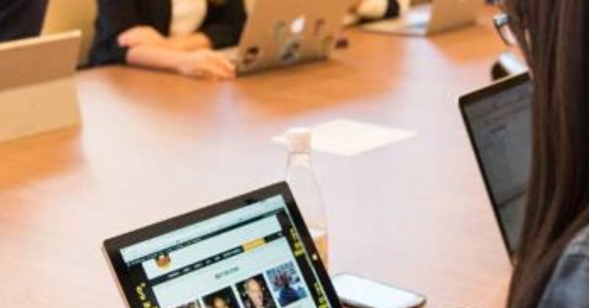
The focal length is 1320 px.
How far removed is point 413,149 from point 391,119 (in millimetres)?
260

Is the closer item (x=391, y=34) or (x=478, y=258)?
(x=478, y=258)

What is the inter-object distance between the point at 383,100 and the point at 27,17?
0.85 m

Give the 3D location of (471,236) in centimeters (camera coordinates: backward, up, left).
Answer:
(-205, -13, -28)

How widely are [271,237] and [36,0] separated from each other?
167 centimetres

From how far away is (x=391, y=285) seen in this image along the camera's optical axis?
1.84 meters

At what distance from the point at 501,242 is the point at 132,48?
5.52 feet

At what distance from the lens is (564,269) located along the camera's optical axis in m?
1.01

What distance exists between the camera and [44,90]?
2755 millimetres

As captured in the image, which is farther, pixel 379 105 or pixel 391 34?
pixel 391 34

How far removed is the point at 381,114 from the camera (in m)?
2.86

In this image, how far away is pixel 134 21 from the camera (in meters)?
3.58

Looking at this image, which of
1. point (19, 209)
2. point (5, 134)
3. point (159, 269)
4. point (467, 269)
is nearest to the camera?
point (159, 269)

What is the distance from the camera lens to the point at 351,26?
159 inches

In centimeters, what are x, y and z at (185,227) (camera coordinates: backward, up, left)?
(-154, -9, 13)

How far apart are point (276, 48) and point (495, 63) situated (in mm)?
554

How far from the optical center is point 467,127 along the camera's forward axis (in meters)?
1.81

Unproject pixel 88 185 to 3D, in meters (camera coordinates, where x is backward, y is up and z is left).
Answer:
(-2.37, -0.06, 0.37)

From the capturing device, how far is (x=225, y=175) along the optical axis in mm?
2414

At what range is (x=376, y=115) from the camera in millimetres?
2849

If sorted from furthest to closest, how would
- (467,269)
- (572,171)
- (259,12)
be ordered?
(259,12)
(467,269)
(572,171)

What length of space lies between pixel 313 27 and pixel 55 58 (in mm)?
870

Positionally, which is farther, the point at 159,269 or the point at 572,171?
the point at 159,269
